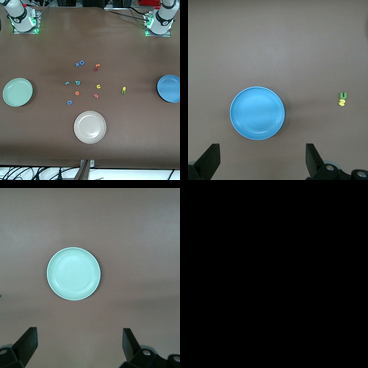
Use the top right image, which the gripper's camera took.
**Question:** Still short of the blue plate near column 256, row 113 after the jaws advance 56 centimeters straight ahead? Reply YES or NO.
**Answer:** NO

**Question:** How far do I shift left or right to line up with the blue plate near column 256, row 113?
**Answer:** left by 4.9 centimeters

